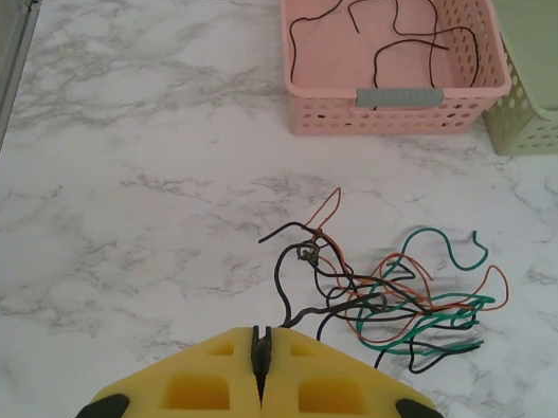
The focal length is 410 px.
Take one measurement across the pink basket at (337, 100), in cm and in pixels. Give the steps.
Real size ≈ 23.3 cm
Edges: (285, 53), (504, 53)
Apparent size = 504 - 285 = 219 px
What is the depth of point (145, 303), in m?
0.386
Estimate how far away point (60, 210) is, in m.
0.427
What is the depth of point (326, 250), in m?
0.404
